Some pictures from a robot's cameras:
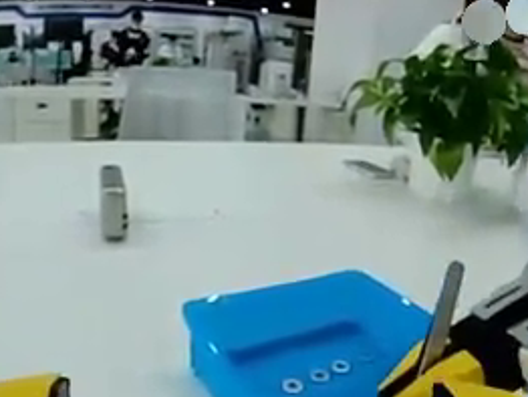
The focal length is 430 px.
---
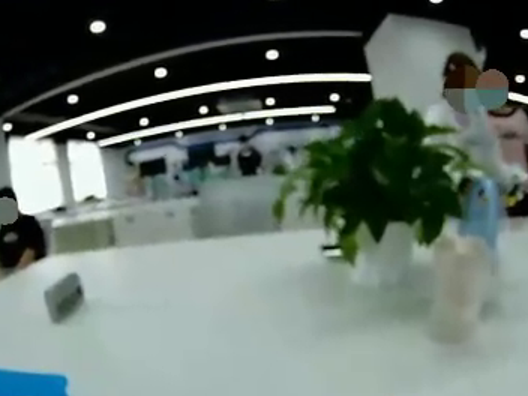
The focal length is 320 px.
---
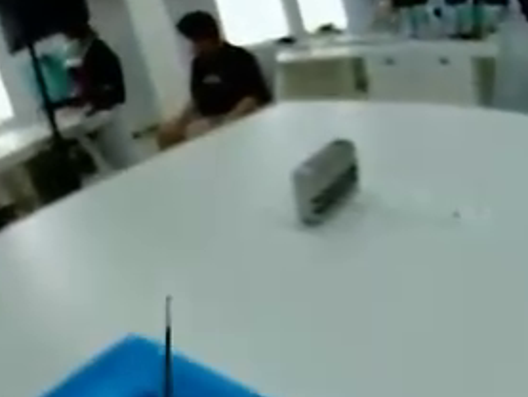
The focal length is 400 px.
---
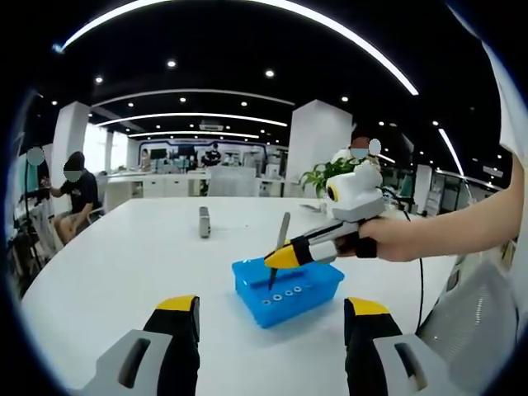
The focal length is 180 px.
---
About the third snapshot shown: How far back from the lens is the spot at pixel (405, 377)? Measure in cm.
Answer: 24.8 centimetres
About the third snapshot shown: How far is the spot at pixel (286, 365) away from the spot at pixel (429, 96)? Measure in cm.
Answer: 246.7 centimetres
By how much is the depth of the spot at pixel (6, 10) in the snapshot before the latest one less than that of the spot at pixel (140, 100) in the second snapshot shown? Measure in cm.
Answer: 326.2 centimetres
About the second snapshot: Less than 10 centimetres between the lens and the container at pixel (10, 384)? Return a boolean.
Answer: false
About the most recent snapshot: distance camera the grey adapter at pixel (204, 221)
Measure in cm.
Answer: 47.7 centimetres
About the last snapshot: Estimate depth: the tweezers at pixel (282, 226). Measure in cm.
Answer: 23.4 centimetres
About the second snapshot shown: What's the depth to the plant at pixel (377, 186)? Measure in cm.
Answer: 48.1 centimetres
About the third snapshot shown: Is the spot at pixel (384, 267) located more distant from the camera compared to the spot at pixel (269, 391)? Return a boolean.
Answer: true
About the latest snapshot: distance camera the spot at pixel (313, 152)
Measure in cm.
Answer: 297.4 centimetres
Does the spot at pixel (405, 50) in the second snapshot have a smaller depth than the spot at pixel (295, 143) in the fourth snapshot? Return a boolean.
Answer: true
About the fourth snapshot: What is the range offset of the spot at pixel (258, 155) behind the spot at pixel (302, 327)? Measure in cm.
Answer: 447.3 centimetres
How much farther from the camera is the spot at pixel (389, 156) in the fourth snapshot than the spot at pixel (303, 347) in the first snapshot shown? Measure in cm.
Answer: 367.2 centimetres
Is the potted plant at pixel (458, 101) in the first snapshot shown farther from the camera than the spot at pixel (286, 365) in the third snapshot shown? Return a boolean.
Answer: true
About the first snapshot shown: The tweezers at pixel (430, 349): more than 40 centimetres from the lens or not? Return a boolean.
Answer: false
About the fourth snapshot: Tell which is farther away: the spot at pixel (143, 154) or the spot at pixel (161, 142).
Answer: the spot at pixel (161, 142)
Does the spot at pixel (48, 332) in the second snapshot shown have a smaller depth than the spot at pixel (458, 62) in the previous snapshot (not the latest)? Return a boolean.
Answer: true
